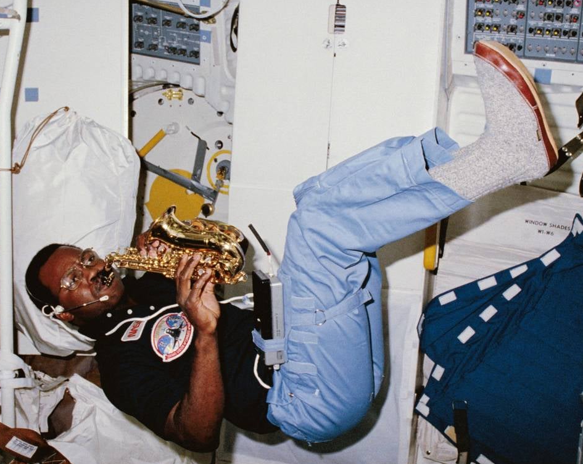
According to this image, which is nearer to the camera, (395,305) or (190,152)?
(395,305)

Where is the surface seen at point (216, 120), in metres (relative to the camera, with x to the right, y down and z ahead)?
(-0.41, -0.60, 2.99)

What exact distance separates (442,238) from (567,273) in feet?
1.80

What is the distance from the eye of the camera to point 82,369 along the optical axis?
2.81m

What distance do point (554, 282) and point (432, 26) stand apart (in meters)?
1.13

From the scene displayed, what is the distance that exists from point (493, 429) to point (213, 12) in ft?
7.40

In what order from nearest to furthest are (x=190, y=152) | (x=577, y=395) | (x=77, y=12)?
(x=577, y=395), (x=77, y=12), (x=190, y=152)

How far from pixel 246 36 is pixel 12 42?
3.15 ft

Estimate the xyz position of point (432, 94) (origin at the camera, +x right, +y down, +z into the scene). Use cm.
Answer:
(56, -55, 218)

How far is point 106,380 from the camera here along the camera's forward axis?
1.97m

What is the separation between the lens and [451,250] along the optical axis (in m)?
2.58

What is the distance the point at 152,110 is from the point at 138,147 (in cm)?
22

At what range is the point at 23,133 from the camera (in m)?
2.44

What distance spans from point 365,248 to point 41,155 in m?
1.57

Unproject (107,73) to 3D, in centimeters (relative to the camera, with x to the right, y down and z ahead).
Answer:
(-85, -73, 254)

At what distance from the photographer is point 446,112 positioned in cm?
243

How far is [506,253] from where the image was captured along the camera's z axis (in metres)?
2.52

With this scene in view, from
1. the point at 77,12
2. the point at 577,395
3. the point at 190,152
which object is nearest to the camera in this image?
the point at 577,395

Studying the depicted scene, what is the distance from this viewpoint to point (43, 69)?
101 inches

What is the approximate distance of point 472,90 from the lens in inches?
93.5

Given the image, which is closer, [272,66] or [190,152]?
[272,66]

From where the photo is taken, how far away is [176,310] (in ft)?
6.91
